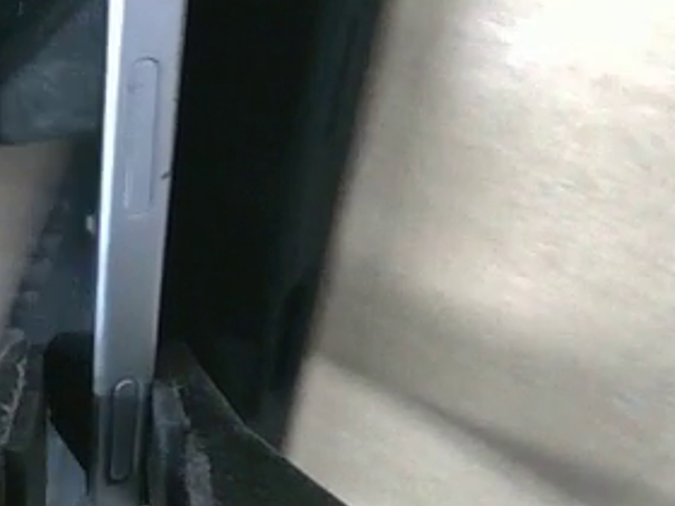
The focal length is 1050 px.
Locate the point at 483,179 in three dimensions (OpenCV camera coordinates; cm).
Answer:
(1.7, -0.9, 13.3)

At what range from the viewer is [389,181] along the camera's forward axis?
0.141 metres

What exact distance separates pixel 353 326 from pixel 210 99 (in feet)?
0.125

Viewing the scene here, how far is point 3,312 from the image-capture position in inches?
6.89

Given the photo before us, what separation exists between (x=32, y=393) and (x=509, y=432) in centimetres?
6.3

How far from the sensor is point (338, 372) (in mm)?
158

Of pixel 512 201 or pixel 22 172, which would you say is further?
pixel 22 172

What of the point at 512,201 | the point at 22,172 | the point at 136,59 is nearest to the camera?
the point at 136,59

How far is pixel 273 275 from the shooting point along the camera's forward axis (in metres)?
0.152

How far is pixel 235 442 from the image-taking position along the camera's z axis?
0.104 meters

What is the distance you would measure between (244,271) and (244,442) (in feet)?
0.171

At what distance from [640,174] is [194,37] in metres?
0.060

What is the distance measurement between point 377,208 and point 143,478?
47 mm

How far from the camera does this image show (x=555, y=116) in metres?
0.126

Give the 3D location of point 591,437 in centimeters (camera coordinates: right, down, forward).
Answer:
(3.1, 2.3, 14.0)

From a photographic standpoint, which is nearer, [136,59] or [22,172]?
[136,59]

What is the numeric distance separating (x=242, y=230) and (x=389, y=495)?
46 millimetres

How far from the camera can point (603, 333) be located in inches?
5.25

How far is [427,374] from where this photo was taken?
149mm

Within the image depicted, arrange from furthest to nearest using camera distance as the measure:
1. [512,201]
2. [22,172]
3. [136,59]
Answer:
[22,172]
[512,201]
[136,59]

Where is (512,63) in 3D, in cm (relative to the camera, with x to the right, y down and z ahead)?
(1.9, -2.1, 12.6)

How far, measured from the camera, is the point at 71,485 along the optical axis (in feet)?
0.460
